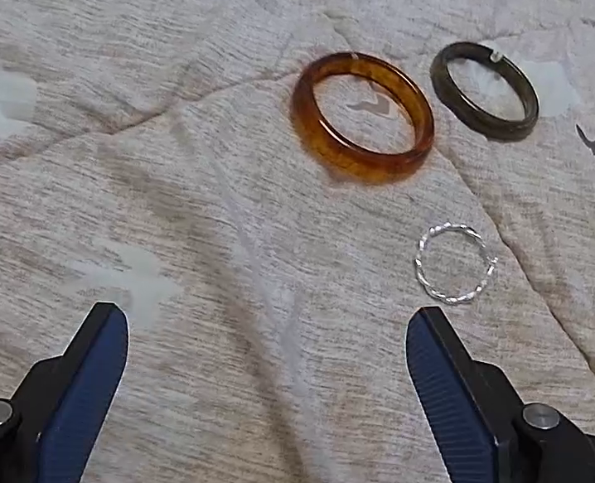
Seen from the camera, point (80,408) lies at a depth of 8.5 cm.
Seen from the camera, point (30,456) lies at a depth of 6.7 cm.
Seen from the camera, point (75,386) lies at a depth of 8.4 cm.
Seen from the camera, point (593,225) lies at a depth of 26.1 cm.
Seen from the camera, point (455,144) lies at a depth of 26.1 cm.
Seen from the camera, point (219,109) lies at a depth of 23.0 cm.
